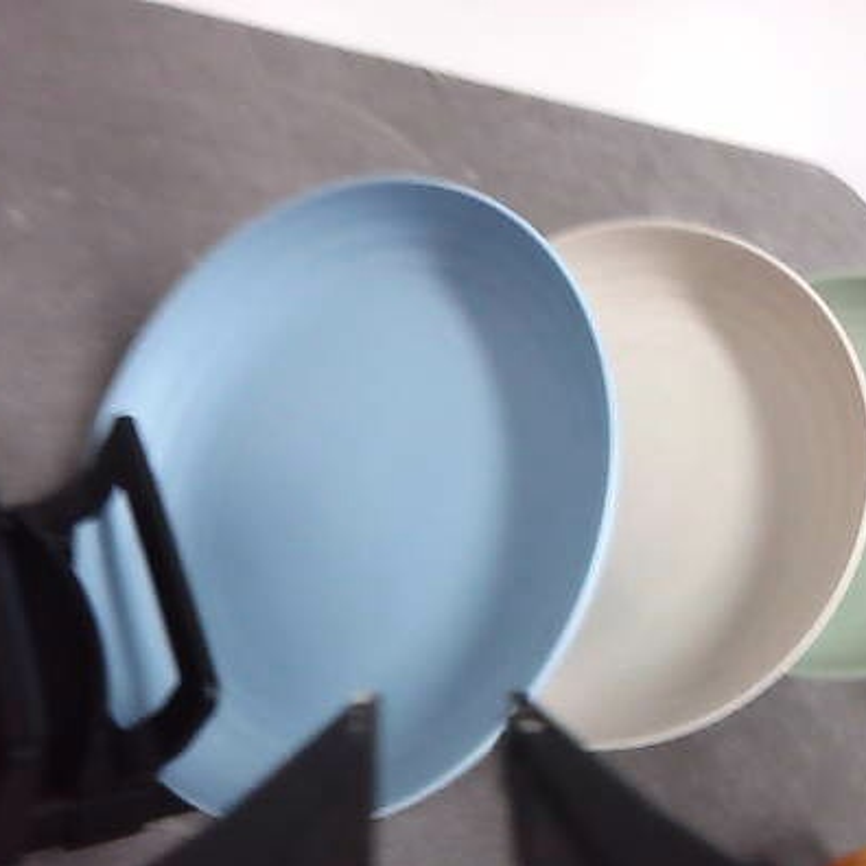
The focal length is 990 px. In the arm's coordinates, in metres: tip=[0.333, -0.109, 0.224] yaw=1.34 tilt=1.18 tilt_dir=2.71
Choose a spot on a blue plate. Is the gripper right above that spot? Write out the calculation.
Blue plate: pixel (372, 471)
Going straight down, the gripper lands: below the picture
Error right in the picture ≈ 0.022 m
Error up in the picture ≈ 0.160 m
Picture right, in the arm's axes = (cos(yaw), sin(yaw)) = (cos(1.34), sin(1.34)) = (0.229, 0.973)
Picture up, in the arm's axes = (-sin(yaw), cos(yaw)) = (-0.973, 0.229)
Move = error right × picture right + error up × picture up = 0.022 × (0.229, 0.973) + 0.160 × (-0.973, 0.229) = (-0.151, 0.058) m
Goal = tip + move = (0.333, -0.109) + (-0.151, 0.058) = (0.182, -0.051) m
Distance to move = √((-0.151)² + 0.058²) = 0.162 m
Lined up (within 0.02 m)? 0.162 ≥ 0.02, so no
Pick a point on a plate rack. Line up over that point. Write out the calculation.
Plate rack: pixel (12, 657)
Going straight down, the gripper lands: below the picture
Error right in the picture ≈ -0.061 m
Error up in the picture ≈ 0.079 m
Picture right, in the arm's axes = (cos(yaw), sin(yaw)) = (cos(1.34), sin(1.34)) = (0.229, 0.973)
Picture up, in the arm's axes = (-sin(yaw), cos(yaw)) = (-0.973, 0.229)
Move = error right × picture right + error up × picture up = -0.061 × (0.229, 0.973) + 0.079 × (-0.973, 0.229) = (-0.091, -0.041) m
Goal = tip + move = (0.333, -0.109) + (-0.091, -0.041) = (0.242, -0.150) m
Distance to move = √((-0.091)² + (-0.041)²) = 0.100 m
Lined up before moving (within 0.02 m)? 0.100 ≥ 0.02, so no
